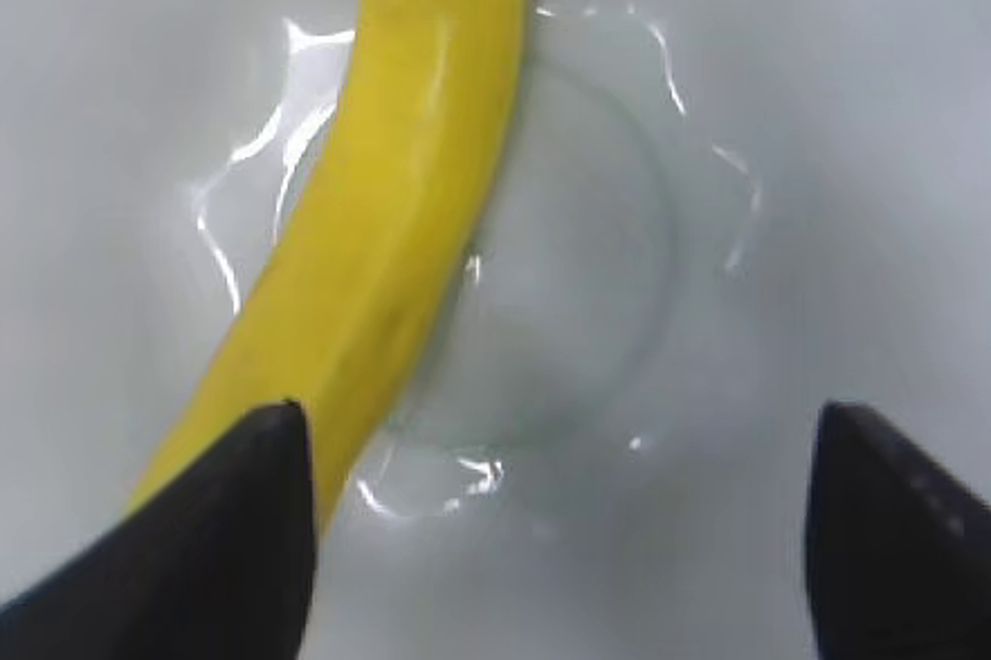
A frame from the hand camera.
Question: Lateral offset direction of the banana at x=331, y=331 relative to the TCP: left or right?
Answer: left

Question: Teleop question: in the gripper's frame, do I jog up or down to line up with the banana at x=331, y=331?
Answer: down

